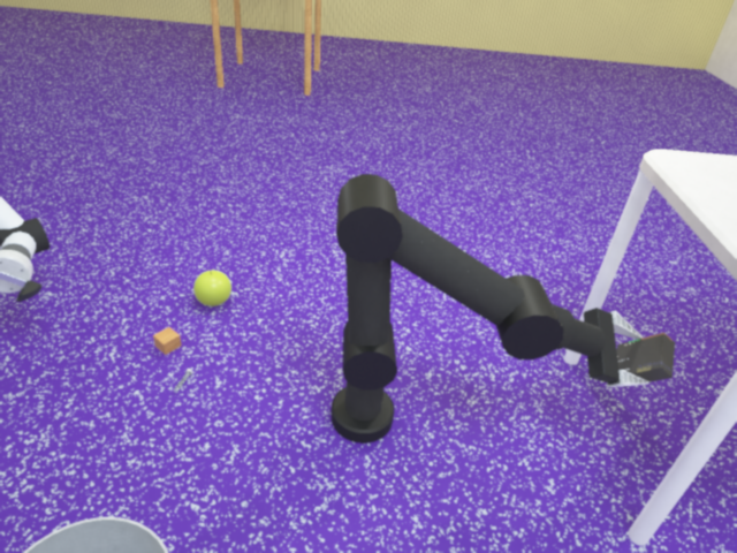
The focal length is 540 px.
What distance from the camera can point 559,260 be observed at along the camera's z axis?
56.97 inches

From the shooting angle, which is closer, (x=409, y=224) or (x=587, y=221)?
(x=409, y=224)

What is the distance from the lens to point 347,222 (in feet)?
2.23

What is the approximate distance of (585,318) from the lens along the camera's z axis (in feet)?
2.87

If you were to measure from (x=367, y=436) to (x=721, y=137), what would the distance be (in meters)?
2.27

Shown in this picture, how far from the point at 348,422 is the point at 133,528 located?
1.188 ft

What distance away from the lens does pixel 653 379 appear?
877 millimetres

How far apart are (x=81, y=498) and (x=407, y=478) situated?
1.632ft

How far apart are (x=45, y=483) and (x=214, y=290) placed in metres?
0.46

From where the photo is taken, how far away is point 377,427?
0.92 metres

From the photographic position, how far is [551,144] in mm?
2126

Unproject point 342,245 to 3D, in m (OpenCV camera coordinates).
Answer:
(-0.033, -0.039, 0.699)

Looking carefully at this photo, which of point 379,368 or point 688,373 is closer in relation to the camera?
point 379,368

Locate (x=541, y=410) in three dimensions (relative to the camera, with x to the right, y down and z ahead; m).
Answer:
(0.326, 0.252, 1.020)

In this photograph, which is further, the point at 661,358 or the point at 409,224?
the point at 661,358

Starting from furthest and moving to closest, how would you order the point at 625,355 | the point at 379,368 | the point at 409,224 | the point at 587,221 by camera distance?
the point at 587,221 > the point at 625,355 > the point at 379,368 > the point at 409,224

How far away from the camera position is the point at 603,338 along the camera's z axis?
32.55 inches

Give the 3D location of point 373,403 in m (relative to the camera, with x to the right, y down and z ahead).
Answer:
(0.009, 0.213, 0.906)

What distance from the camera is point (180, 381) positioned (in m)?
1.00

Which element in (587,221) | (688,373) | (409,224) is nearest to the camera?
(409,224)

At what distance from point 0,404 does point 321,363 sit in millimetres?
562

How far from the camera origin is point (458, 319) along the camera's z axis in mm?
1217

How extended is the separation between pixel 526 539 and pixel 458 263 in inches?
17.22
